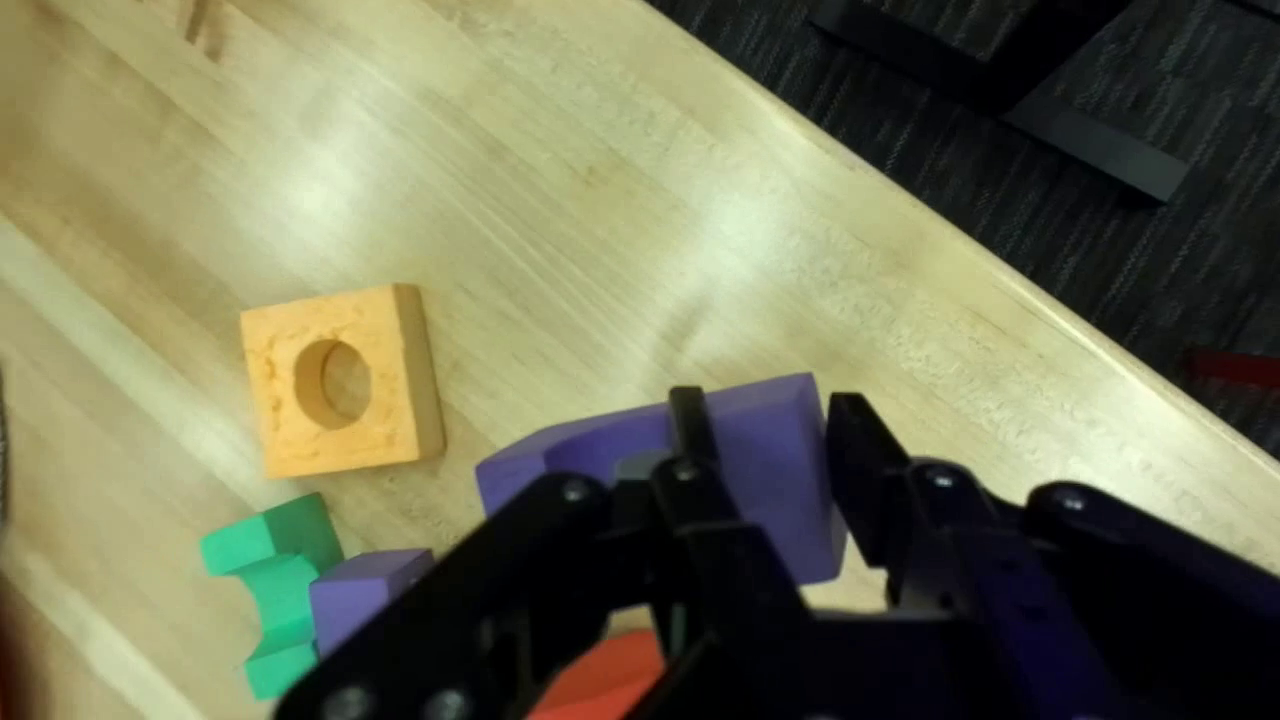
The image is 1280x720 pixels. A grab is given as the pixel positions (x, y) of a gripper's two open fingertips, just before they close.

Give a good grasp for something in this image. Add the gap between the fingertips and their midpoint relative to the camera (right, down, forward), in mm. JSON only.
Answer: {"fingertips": [[323, 284], [377, 476]], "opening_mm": 89, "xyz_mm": [-129, 9, 325]}

